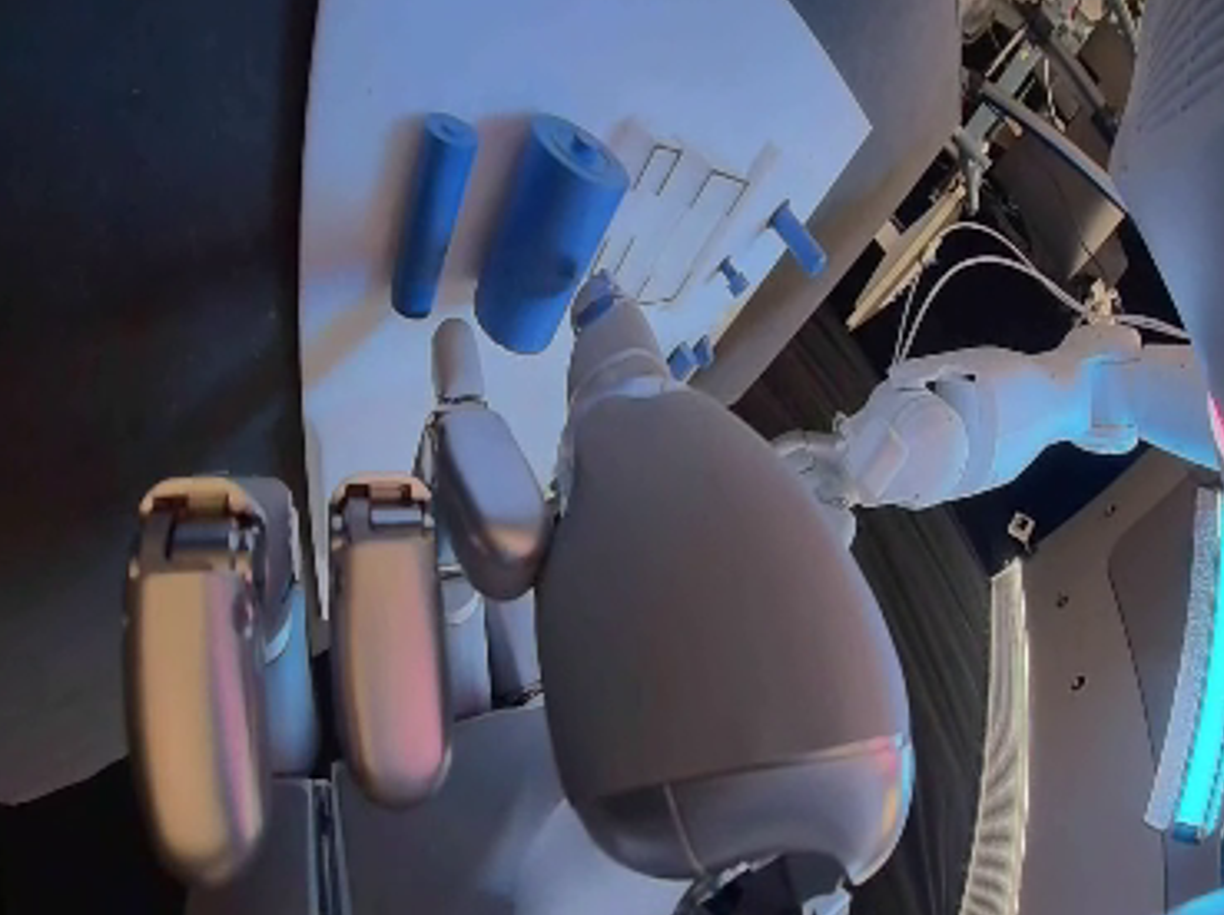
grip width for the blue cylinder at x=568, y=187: 3.1cm
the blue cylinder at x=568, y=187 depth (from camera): 11.7cm
